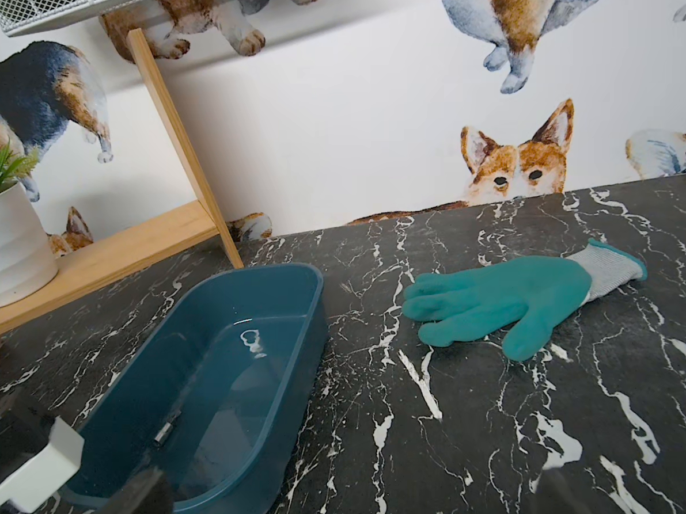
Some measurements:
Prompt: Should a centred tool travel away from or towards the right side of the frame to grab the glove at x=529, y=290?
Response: towards

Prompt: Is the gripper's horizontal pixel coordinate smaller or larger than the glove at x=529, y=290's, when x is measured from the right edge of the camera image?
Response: larger

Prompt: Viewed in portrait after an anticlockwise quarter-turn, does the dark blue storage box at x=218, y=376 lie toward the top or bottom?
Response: bottom

